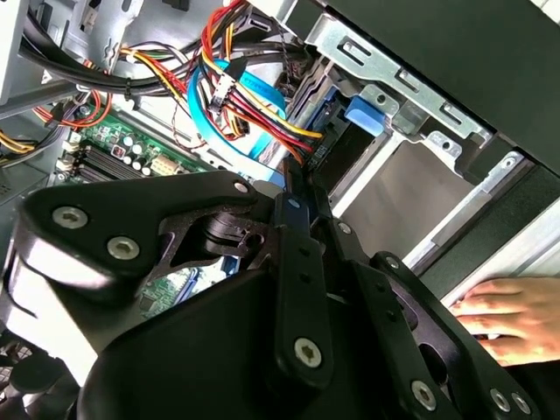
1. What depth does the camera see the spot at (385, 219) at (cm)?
25.4 cm
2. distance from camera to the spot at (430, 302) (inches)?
4.2 in
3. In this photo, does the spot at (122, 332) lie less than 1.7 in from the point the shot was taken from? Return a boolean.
False
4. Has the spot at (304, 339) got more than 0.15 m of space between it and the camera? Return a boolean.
False
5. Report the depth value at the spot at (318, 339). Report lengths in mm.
69 mm
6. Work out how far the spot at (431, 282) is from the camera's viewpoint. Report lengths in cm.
16.5 cm
